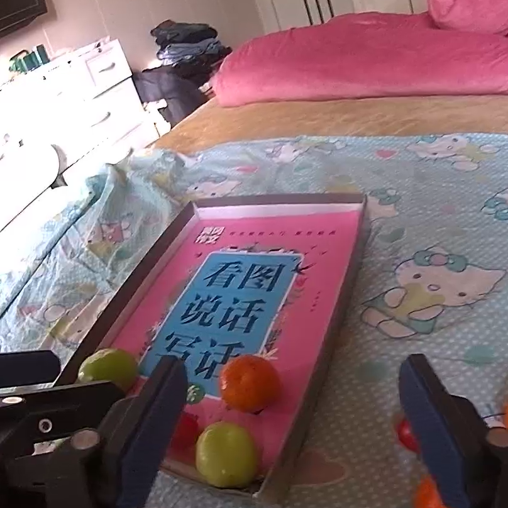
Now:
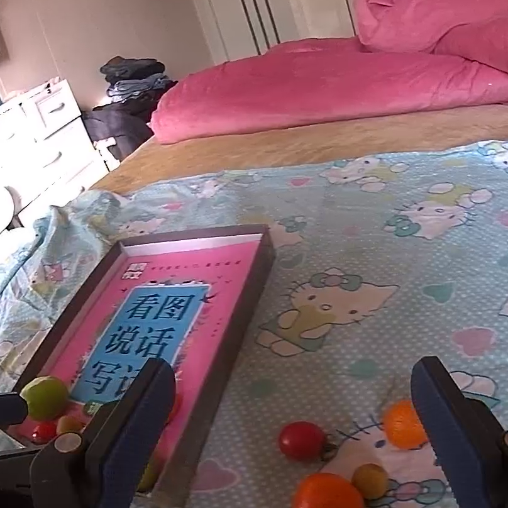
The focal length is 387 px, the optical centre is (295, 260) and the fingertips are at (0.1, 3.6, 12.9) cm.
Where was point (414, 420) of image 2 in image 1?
out of view
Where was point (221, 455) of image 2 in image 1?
[328, 445]
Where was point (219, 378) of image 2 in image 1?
[325, 358]
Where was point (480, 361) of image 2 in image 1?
out of view
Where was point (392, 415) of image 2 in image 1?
out of view
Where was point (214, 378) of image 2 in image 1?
[322, 358]
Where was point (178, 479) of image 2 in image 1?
[280, 471]
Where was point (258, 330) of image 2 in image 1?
[362, 307]
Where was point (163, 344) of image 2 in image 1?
[252, 317]
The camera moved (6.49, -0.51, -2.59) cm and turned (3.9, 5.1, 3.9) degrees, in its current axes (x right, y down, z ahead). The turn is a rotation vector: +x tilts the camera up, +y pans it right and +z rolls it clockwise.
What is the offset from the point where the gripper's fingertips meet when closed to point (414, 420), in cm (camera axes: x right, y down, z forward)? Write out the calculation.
Match in image 1: out of view, so can't triangulate
Depth ~ 22.1 cm
Right of the camera ~ 7.5 cm
Down from the camera ~ 10.1 cm
Offset = (right, down, depth) - fingertips = (7.5, 10.1, 22.1) - (0.1, 3.6, 12.9) = (7.4, 6.5, 9.2) cm
Between the fingers? no
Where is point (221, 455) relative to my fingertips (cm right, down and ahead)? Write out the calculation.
Match in image 1: (328, 445)
Lens distortion: too large to triangulate
Depth ~ 25.6 cm
Right of the camera ~ -5.5 cm
Down from the camera ~ 14.4 cm
Offset = (right, down, depth) - fingertips = (-5.5, 14.4, 25.6) - (0.1, 3.6, 12.9) = (-5.6, 10.8, 12.7) cm
Between the fingers? no
